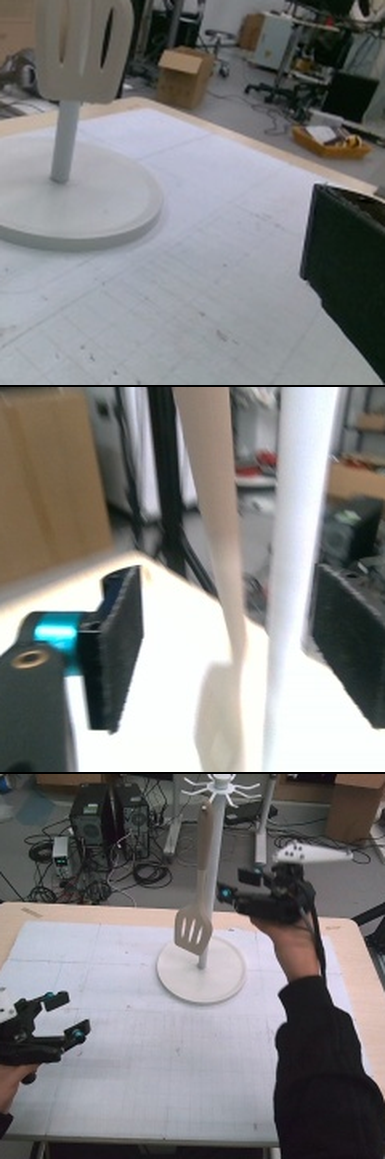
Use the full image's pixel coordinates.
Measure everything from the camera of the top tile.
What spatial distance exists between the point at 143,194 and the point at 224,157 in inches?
8.22

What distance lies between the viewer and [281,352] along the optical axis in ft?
0.993

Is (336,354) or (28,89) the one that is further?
(28,89)

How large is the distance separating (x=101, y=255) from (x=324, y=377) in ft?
0.570

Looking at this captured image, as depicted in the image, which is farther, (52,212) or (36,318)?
(52,212)

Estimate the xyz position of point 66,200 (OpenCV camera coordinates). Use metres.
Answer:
(-0.115, 0.007, 0.378)

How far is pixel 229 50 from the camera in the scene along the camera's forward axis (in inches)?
193.90

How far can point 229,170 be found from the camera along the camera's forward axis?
1.867ft

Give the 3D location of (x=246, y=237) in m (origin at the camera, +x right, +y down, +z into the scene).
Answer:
(0.048, 0.043, 0.426)

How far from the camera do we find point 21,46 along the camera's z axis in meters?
2.764

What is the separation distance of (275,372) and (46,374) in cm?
14.3

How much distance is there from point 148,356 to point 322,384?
4.34 inches

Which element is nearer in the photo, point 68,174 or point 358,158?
point 68,174

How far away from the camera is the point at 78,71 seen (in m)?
0.351

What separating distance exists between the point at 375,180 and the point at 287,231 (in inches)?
95.78

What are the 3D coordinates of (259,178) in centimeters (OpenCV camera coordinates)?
(8.0, -1.8, 56.6)

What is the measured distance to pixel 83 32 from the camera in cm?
33.6

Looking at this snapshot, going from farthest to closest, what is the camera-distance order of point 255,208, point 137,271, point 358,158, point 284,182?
point 358,158
point 284,182
point 255,208
point 137,271

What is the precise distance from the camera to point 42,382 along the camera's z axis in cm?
22.6

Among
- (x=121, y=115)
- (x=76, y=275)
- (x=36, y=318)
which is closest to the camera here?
(x=36, y=318)

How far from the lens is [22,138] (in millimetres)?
471

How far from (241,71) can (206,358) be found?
4.815 m

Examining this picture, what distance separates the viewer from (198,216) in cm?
43.8
